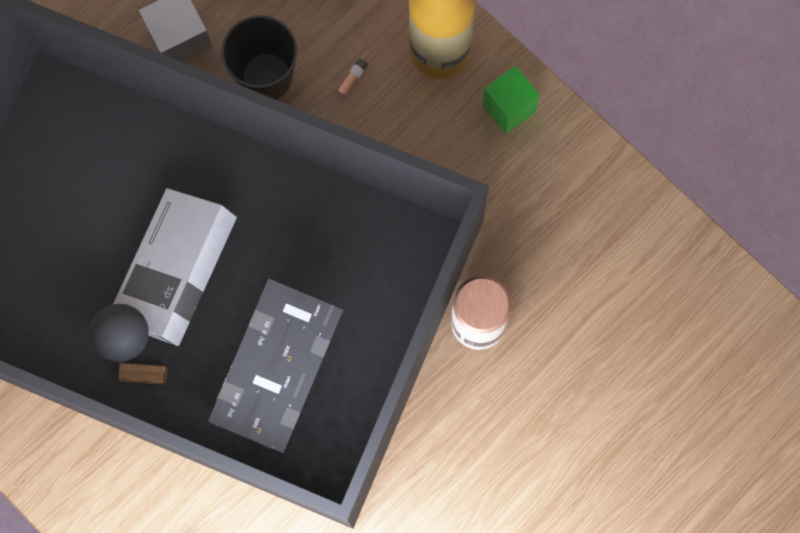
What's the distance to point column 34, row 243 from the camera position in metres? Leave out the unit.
2.09
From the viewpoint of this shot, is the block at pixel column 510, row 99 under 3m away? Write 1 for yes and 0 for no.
1
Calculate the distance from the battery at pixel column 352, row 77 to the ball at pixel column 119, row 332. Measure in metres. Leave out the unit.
0.43
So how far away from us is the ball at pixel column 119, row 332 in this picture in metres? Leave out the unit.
1.95
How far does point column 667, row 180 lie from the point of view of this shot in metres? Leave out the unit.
2.10
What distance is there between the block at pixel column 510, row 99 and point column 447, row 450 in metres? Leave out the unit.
0.42
